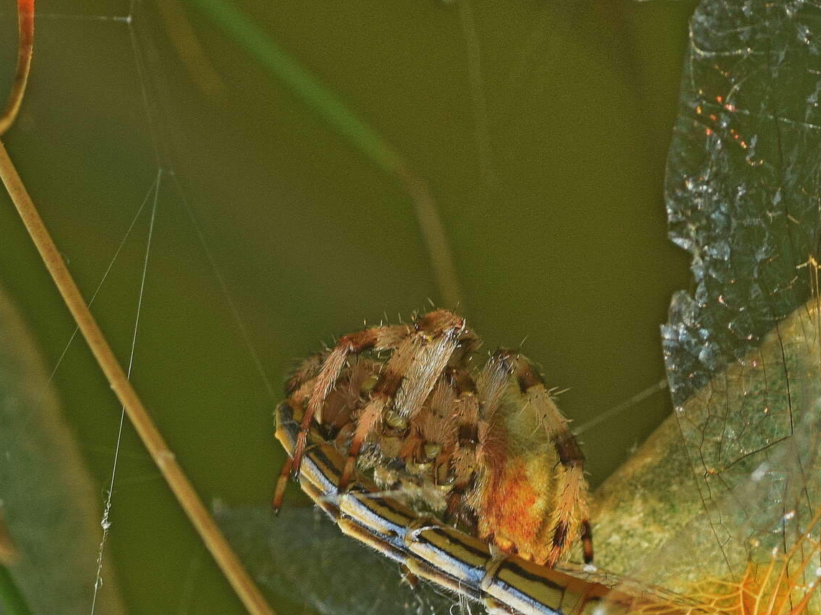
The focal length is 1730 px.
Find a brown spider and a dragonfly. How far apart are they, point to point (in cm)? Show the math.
Brown spider: pixel (446, 434), depth ≈ 6.7 cm
Dragonfly: pixel (740, 431), depth ≈ 6.4 cm
Gap in the image plane ≈ 1.1 cm
Depth gap = 6.7 − 6.4 = 0.3 cm
Total distance = √(gap in the image plane² + depth gap²) = √(1.1² + 0.3²) = 1.1 cm
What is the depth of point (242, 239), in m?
0.065
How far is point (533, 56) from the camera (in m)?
0.066
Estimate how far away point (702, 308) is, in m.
0.065
